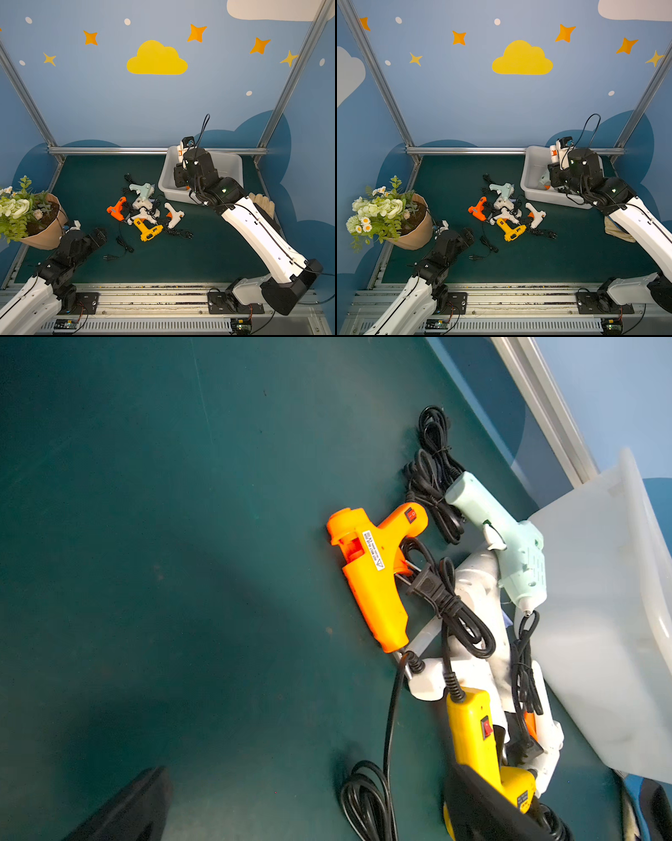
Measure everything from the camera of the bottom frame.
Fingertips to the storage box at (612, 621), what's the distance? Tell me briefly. 0.330 m in a straight line.
